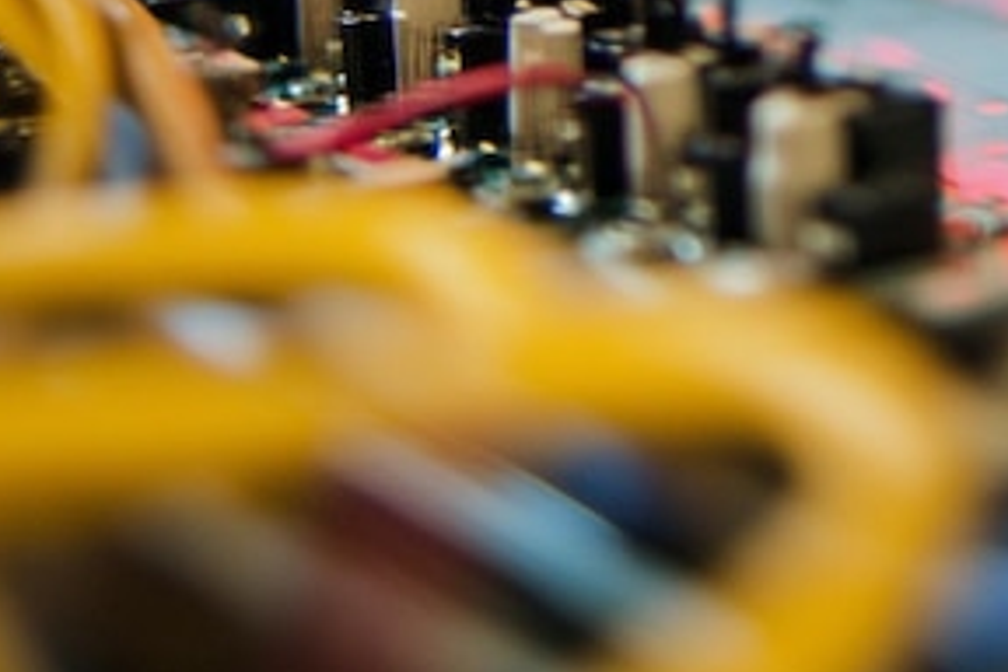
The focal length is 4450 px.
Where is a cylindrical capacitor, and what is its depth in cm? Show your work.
Pixel: (540, 99)
Endpoints: (537, 162), (547, 8)
Size in the image = √((547 − 537)² + (162 − 8)²) = 154 px
Actual size ≈ 1.2 cm
Depth = focal length × actual size / size in the image = 4450 × 1.2 / 154 = 34.7 cm
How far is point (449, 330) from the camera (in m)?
0.266
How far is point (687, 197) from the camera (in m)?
0.337
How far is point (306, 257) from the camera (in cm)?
27.2
